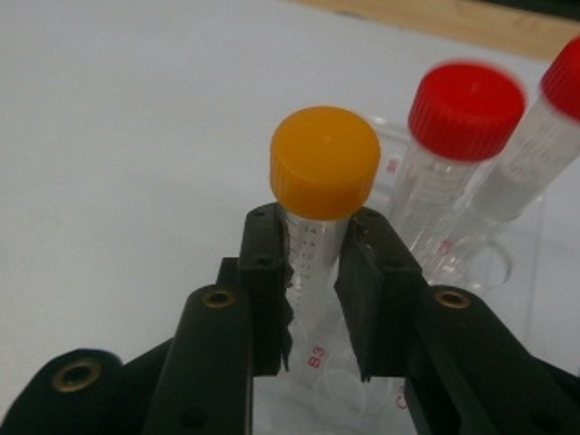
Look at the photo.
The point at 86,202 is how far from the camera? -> The depth is 21.4cm.
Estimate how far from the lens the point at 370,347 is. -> About 7.9cm.
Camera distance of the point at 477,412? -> Depth: 5.0cm.
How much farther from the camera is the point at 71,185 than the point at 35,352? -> 4.9cm more distance.
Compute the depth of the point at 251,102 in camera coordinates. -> I'd estimate 25.9cm.
